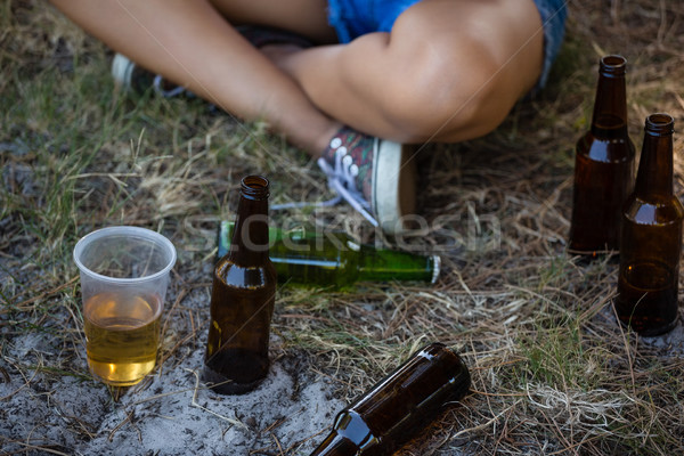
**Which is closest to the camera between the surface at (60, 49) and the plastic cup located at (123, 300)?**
Closer: the plastic cup located at (123, 300)

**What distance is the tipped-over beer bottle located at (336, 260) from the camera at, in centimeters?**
The camera is 111.9 centimeters from the tipped-over beer bottle located at (336, 260).

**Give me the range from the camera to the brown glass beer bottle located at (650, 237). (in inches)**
The depth is 41.4 inches.

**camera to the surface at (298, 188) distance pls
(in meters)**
It's 1.281 meters away.

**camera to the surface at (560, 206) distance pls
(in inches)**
About 50.1 inches from the camera.

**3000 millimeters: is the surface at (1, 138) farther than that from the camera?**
No.

